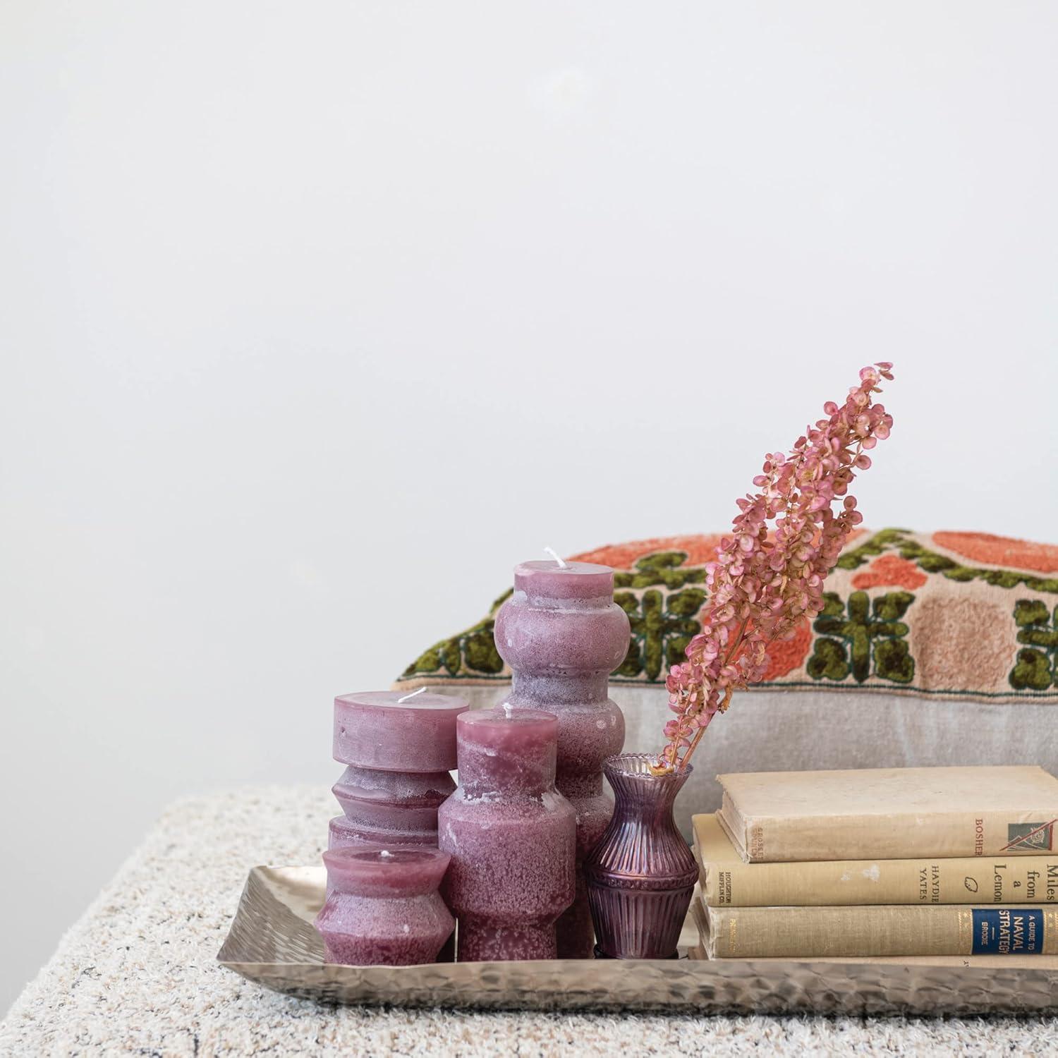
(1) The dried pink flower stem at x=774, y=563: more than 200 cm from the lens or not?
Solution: No
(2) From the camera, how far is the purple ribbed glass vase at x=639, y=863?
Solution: 92.0 cm
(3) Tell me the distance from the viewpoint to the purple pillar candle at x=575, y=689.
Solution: 96.7 cm
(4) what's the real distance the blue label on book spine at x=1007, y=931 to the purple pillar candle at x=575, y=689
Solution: 25.0 cm
